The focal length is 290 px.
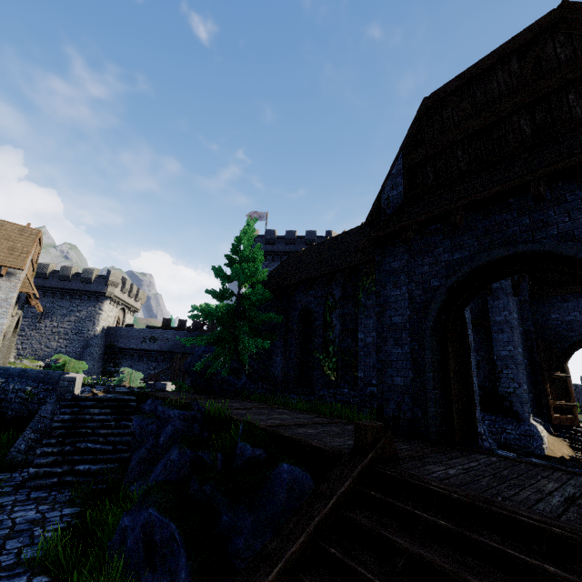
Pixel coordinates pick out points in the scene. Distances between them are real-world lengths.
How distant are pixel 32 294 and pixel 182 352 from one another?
19.4 meters

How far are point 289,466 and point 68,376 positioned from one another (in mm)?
9727

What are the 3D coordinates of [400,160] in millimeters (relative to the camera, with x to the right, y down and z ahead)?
(3189, -3798, 8469)

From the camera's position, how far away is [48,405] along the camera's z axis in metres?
9.78

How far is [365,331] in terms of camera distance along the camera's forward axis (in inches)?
455

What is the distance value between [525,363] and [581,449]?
3562 mm

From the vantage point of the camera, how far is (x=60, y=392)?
394 inches

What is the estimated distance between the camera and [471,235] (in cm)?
648

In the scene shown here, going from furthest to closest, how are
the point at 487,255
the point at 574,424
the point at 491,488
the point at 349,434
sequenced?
the point at 574,424 > the point at 349,434 > the point at 487,255 > the point at 491,488

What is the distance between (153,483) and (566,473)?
7.08 metres

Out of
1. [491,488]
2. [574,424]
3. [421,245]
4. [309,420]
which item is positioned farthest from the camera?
[574,424]

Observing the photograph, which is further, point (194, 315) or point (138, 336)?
point (138, 336)

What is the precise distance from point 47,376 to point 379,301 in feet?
48.2

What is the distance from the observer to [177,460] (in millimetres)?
5605

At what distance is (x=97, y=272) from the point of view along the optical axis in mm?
36781

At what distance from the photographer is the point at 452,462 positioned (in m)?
4.71

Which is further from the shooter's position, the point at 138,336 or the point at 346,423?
the point at 138,336

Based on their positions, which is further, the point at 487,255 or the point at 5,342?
the point at 5,342

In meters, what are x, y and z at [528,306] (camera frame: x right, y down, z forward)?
(11.77, 0.79, 14.40)

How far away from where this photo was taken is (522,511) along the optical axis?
289 centimetres

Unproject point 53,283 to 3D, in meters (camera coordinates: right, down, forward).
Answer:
(-28.88, -0.94, 35.34)

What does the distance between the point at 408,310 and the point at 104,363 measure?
39.9m

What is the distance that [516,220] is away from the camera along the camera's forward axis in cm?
585
